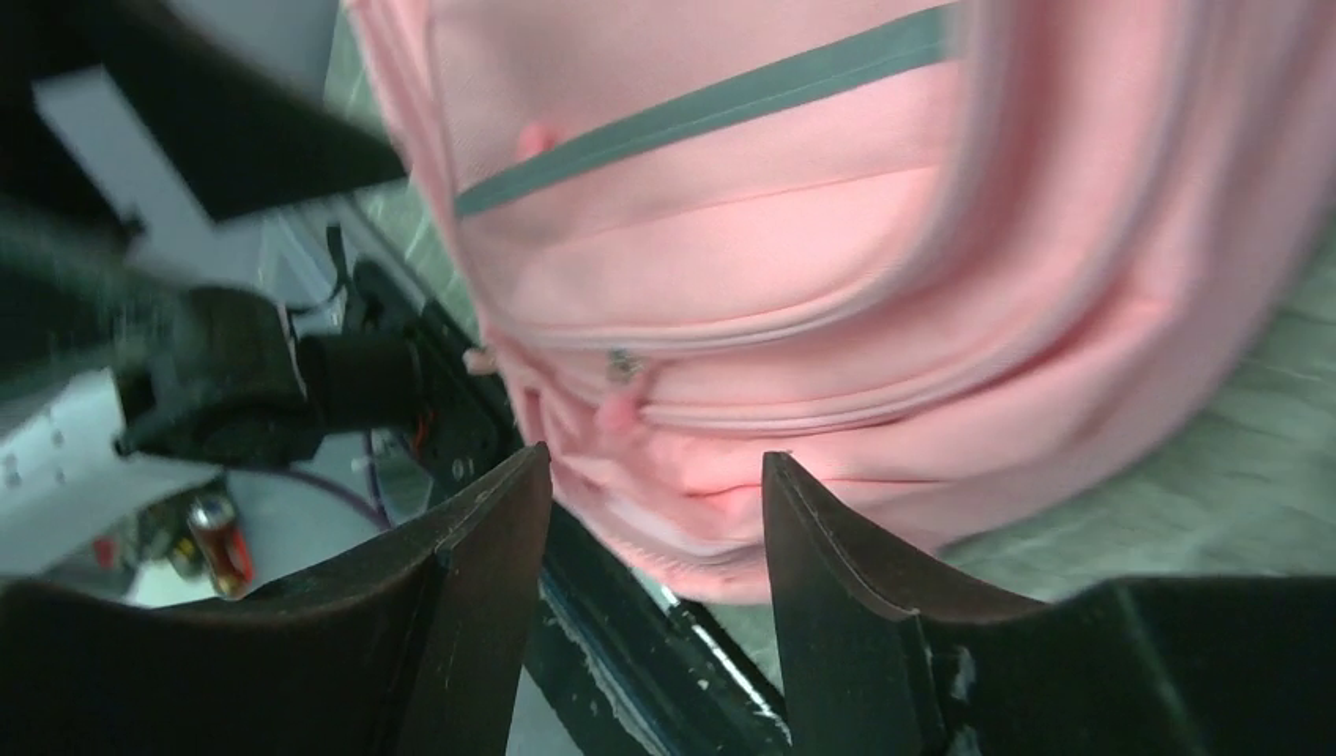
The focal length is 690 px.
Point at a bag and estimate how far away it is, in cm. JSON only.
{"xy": [887, 237], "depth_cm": 14.1}
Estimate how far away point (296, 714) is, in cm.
5.5
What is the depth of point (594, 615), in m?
0.34
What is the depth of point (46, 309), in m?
0.13
